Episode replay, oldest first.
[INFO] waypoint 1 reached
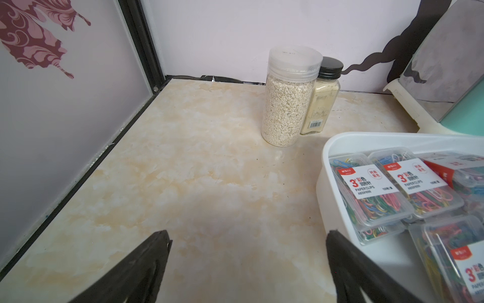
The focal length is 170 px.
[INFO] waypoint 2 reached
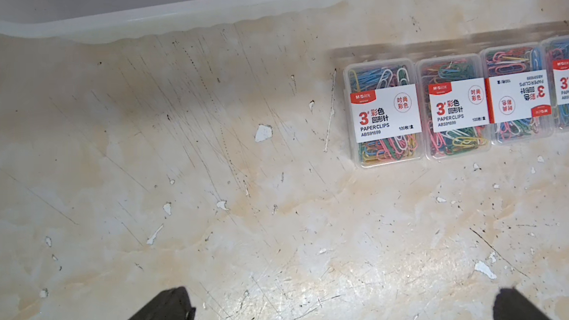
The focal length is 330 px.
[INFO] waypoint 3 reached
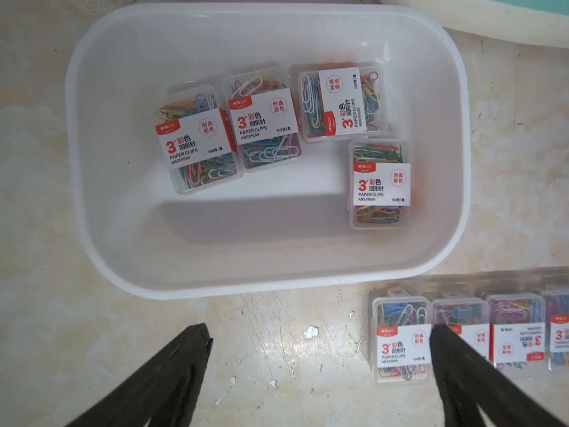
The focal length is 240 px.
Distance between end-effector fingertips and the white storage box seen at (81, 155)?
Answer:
about 16.1 centimeters
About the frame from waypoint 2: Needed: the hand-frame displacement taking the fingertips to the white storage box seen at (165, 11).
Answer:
left 8.4 centimeters, then up 6.2 centimeters, then forward 10.9 centimeters
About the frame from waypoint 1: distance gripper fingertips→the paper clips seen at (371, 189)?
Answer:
about 13.6 centimeters
